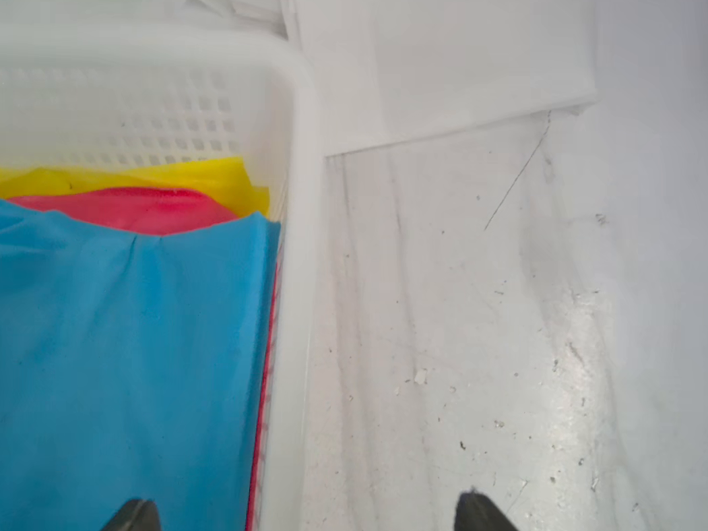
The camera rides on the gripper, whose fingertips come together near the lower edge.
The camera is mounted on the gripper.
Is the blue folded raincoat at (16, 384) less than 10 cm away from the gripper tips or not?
No.

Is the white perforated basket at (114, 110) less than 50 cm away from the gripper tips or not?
Yes.

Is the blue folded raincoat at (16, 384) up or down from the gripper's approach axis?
Down.

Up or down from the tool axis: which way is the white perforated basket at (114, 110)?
Up.

